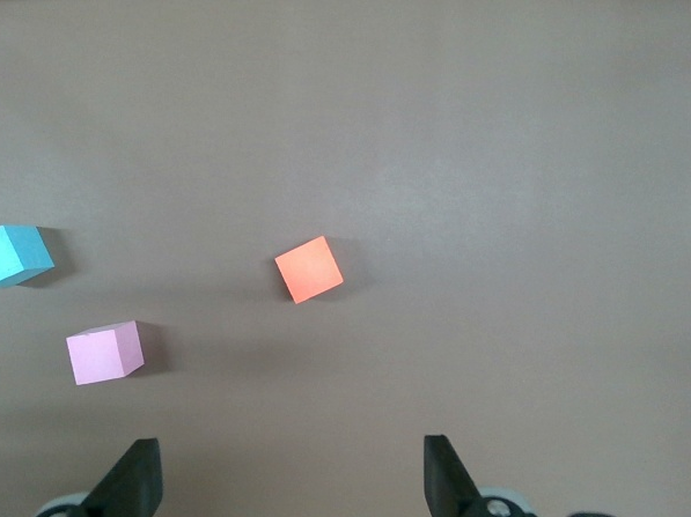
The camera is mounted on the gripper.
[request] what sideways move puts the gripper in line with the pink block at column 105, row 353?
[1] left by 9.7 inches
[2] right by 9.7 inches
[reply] [1]
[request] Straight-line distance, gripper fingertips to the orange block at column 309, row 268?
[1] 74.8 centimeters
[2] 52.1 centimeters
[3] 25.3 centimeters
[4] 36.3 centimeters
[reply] [4]
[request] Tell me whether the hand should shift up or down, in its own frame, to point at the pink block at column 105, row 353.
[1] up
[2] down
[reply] [2]
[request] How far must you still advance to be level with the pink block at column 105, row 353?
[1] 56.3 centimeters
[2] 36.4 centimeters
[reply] [2]
